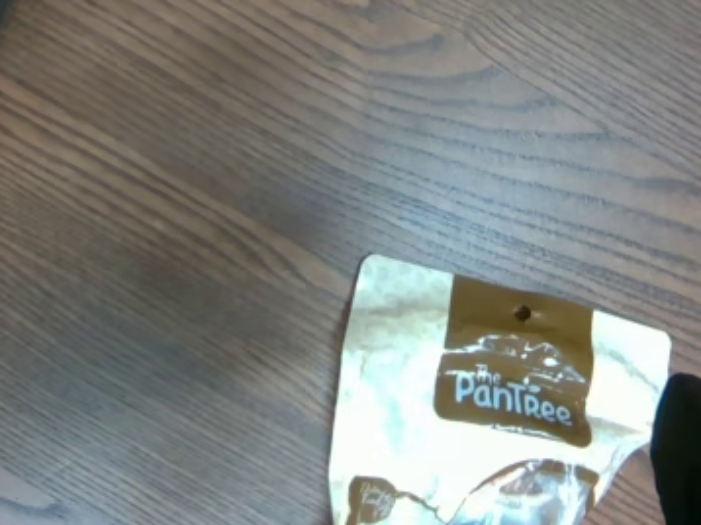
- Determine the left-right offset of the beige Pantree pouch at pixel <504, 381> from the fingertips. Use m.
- 0.088 m to the right
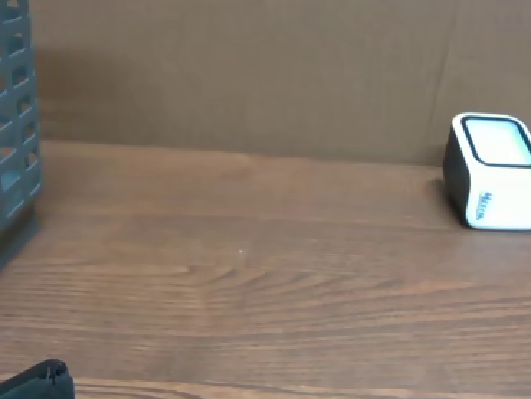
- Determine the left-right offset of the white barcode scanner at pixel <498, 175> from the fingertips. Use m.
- 0.186 m to the right
